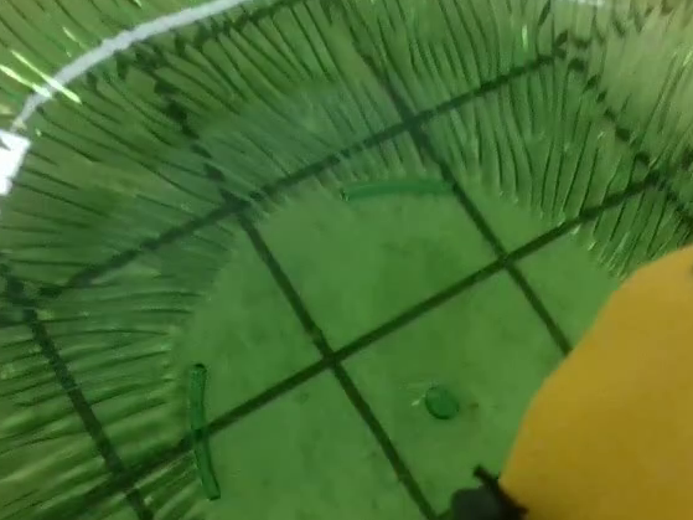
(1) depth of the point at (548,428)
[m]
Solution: 0.110 meters
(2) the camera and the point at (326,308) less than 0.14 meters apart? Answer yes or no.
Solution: no
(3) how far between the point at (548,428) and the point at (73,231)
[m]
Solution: 0.147 meters
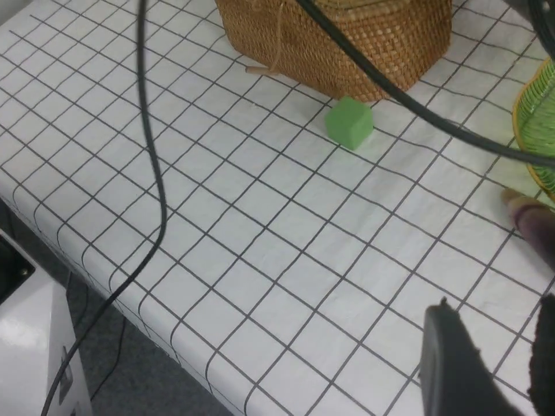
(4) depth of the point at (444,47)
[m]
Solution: 0.593 meters
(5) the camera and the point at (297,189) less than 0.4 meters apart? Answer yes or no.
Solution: no
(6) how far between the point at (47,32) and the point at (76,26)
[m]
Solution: 0.046 meters
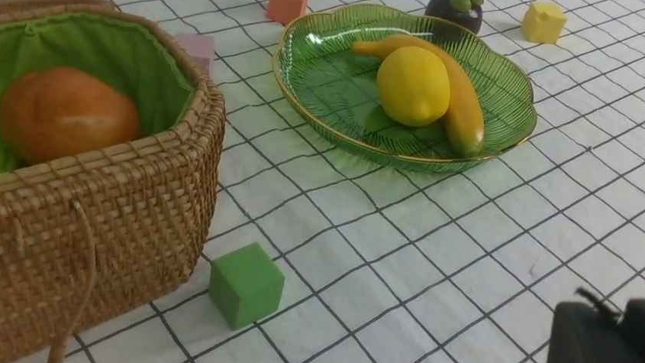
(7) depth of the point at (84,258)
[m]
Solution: 0.388 meters
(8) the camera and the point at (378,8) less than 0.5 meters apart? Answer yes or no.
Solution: no
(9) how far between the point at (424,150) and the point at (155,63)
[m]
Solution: 0.268 meters
